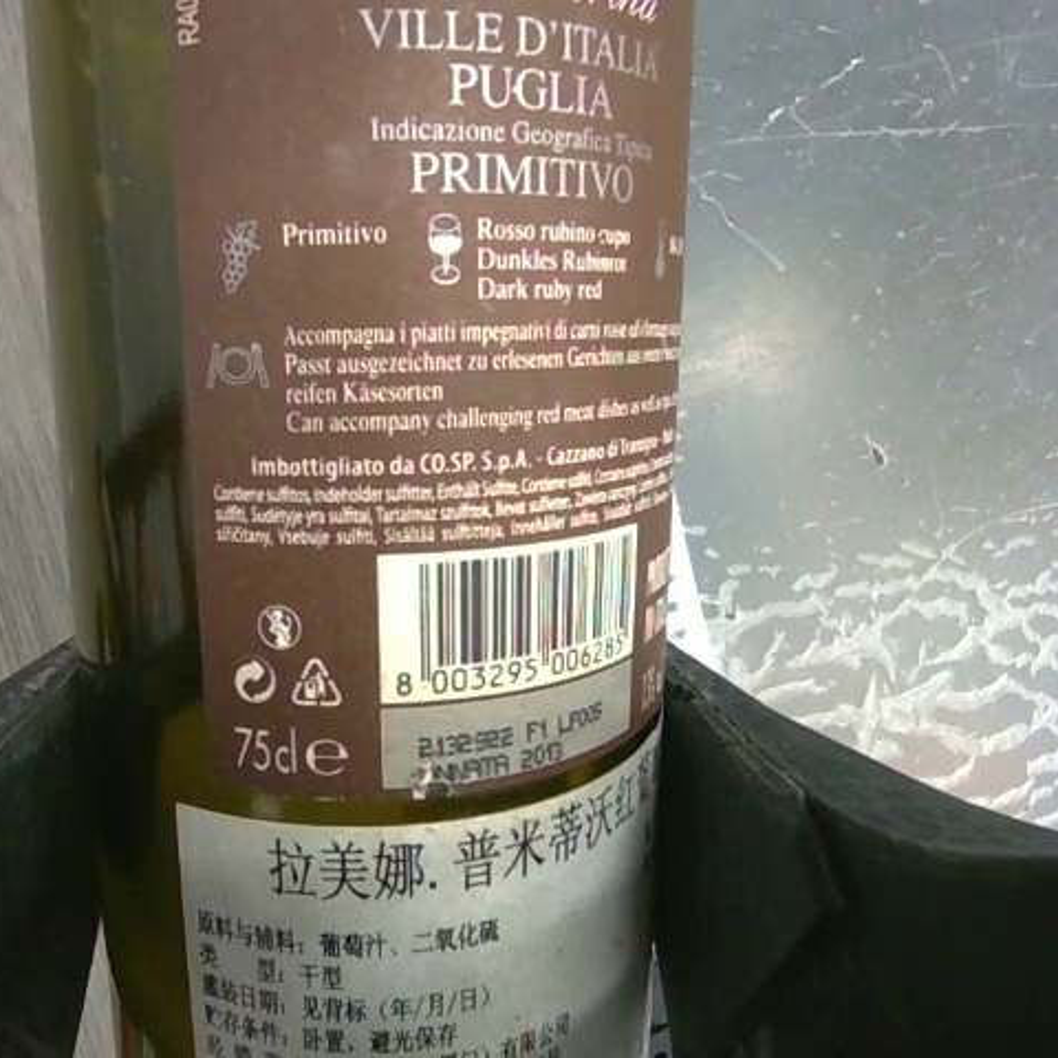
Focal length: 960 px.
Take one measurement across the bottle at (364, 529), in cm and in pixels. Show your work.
Actual size ≈ 6.4 cm
Opposite edges: (67, 529), (668, 529)
Apparent size = 668 - 67 = 601 px
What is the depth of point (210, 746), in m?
0.091
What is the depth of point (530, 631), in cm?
8.9
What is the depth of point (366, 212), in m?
0.078
